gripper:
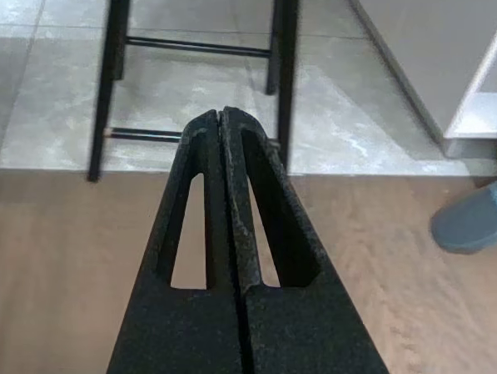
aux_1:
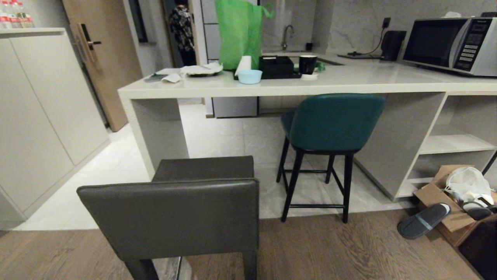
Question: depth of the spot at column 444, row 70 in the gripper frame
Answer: 118.1 centimeters

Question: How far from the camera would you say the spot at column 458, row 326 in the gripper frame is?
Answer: 98.6 centimeters

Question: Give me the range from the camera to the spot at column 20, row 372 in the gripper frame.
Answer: 79.5 centimeters

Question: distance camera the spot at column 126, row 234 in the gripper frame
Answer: 100.3 centimeters

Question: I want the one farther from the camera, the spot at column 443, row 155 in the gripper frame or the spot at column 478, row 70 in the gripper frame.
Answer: the spot at column 443, row 155 in the gripper frame

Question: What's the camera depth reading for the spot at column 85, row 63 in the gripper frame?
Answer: 136.2 centimeters

